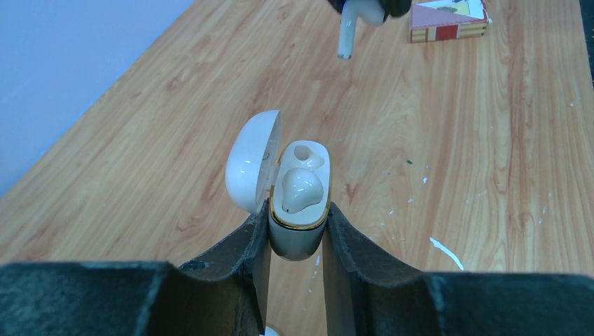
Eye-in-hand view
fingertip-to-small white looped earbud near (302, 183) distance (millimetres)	45
